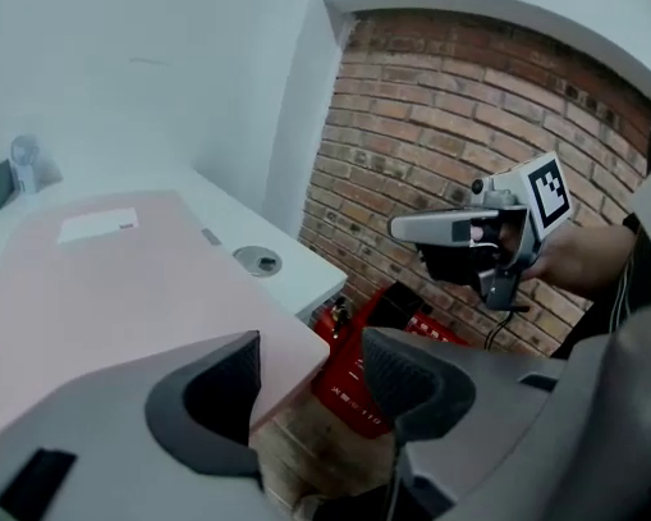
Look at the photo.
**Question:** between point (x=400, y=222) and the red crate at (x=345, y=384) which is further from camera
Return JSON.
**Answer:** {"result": "red crate at (x=345, y=384)"}

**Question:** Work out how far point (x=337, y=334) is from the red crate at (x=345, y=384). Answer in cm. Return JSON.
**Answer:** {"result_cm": 20.0}

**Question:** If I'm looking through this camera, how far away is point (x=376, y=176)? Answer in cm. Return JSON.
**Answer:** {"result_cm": 55.9}

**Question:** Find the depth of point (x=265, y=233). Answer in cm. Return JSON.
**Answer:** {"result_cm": 29.6}

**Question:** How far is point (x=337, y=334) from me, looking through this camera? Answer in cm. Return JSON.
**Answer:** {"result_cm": 61.7}

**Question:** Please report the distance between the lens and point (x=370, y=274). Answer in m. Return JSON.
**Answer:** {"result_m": 0.675}

